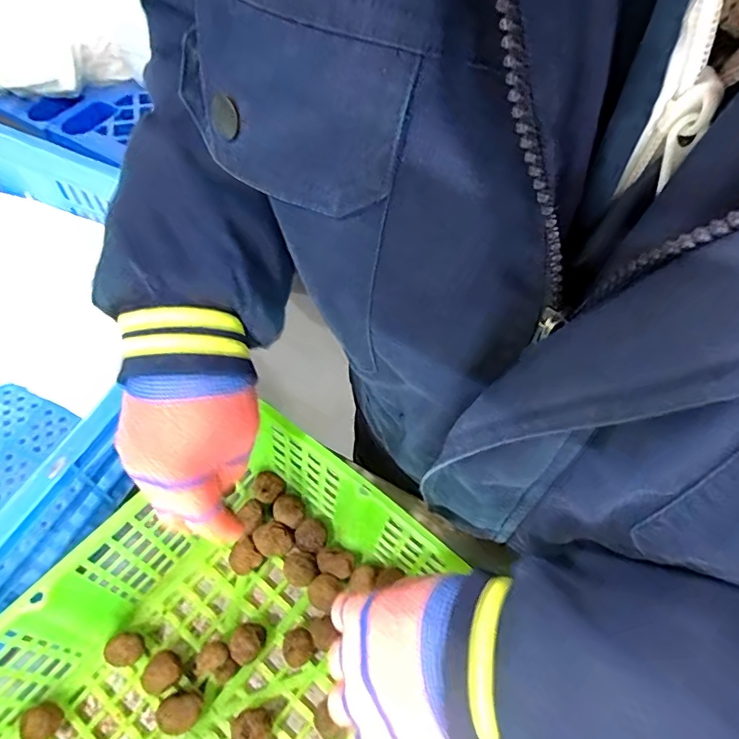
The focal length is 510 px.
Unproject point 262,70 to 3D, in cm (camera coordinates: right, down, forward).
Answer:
(-3.2, -8.8, 15.4)

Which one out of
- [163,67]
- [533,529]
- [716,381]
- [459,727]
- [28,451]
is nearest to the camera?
[716,381]

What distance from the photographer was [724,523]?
15.4cm

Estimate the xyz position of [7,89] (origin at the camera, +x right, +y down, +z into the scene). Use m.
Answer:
(-1.052, -0.814, 1.513)

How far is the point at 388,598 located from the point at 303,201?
0.613 ft

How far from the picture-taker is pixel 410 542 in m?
0.330

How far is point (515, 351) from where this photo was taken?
0.170 m

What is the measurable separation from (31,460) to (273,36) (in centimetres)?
40.4

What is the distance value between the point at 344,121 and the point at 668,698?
205 millimetres

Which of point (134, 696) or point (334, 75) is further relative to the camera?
point (134, 696)

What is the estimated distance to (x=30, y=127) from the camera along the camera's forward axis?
1544 mm

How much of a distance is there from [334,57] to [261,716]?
0.365m

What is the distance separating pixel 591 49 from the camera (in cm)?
12.2

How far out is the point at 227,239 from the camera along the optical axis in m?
0.253

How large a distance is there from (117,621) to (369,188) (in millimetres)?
351

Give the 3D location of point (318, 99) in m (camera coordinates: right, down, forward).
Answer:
(-0.015, -0.079, 0.152)

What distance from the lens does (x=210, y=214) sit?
0.250 metres

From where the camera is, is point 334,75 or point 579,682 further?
point 579,682

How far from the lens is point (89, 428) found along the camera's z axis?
345 mm

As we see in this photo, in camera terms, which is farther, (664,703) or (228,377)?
(228,377)

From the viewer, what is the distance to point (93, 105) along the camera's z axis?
1.560 m

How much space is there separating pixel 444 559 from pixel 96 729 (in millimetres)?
258

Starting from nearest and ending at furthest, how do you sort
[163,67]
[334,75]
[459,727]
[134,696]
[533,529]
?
[334,75] < [459,727] < [533,529] < [163,67] < [134,696]
